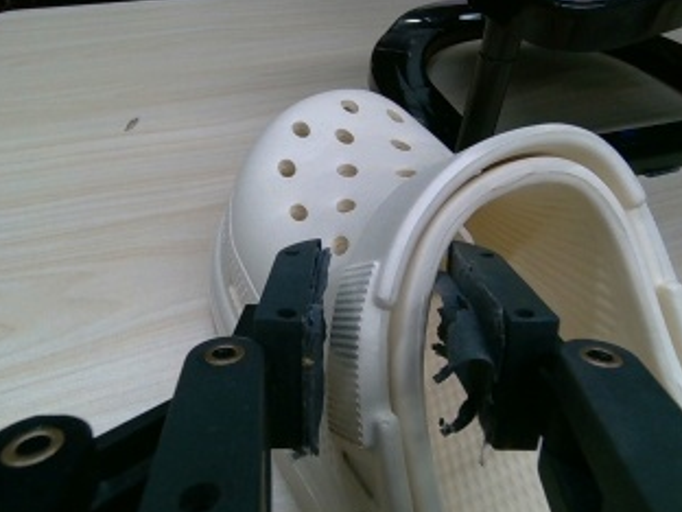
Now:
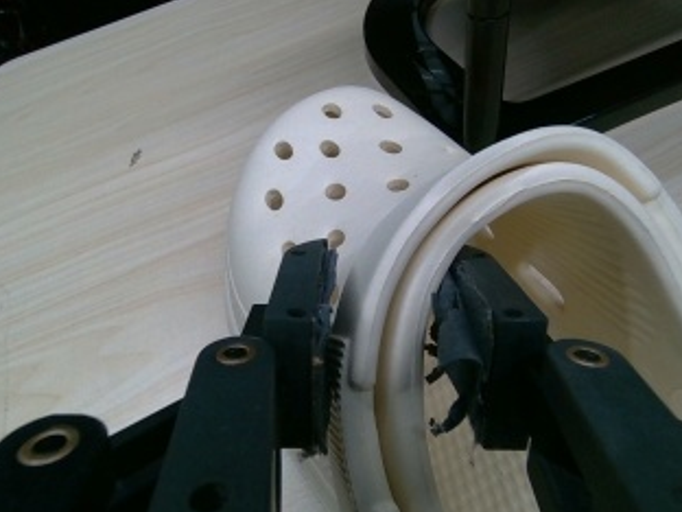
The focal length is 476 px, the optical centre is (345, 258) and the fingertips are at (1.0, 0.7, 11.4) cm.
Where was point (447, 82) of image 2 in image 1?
[437, 123]
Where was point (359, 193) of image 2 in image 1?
[370, 175]
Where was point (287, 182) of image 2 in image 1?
[301, 156]
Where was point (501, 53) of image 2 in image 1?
[500, 95]
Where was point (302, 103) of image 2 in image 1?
[321, 95]
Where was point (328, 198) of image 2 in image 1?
[340, 174]
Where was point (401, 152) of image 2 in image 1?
[409, 150]
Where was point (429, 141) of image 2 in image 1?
[433, 147]
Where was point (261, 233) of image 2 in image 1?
[270, 193]
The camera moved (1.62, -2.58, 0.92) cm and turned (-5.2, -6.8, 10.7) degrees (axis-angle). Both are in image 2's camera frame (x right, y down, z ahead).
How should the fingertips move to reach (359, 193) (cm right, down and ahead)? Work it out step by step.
In image 1: (370, 175)
Lens distortion: small
With the camera's turn undone = (370, 175) rotated by (5.2, 6.8, -10.7) degrees = (408, 120)
Disparity in y = 120 - 193 = -73 px
Pixels from centre = 120 - 258 = -138 px
Depth = (focal length × move down - pixels from centre × move ahead) / disparity = (476 × (-2.58) - (-138) × 0.92) / (-73) = (-1228.08 - (-126.96)) / (-73) = -1101.12 / (-73) = 15.1 cm
Right of the camera = (x - centre x) × depth / focal length = (359 - 345) × 15.1 / 476 = 0.4 cm
Down from the camera = (y - centre y) × depth / focal length = (193 - 258) × 15.1 / 476 = -2.1 cm
From the fingertips = (right, down, depth) - fingertips = (0.4, -2.1, 15.1) - (1.0, 0.7, 11.4) = (-0.6, -2.8, 3.7) cm
Would the fingertips close on that exact spot? no
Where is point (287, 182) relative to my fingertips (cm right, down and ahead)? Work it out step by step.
In image 1: (301, 156)
Lens distortion: small
With the camera's turn undone = (301, 156) rotated by (5.2, 6.8, -10.7) degrees = (334, 116)
Disparity in y = 116 - 182 = -66 px
Pixels from centre = 116 - 258 = -142 px
Depth = (focal length × move down - pixels from centre × move ahead) / disparity = (476 × (-2.58) - (-142) × 0.92) / (-66) = (-1228.08 - (-130.64)) / (-66) = -1097.44 / (-66) = 16.6 cm
Right of the camera = (x - centre x) × depth / focal length = (287 - 345) × 16.6 / 476 = -2.0 cm
Down from the camera = (y - centre y) × depth / focal length = (182 - 258) × 16.6 / 476 = -2.7 cm
From the fingertips = (right, down, depth) - fingertips = (-2.0, -2.7, 16.6) - (1.0, 0.7, 11.4) = (-3.0, -3.4, 5.2) cm
Would the fingertips close on that exact spot? no
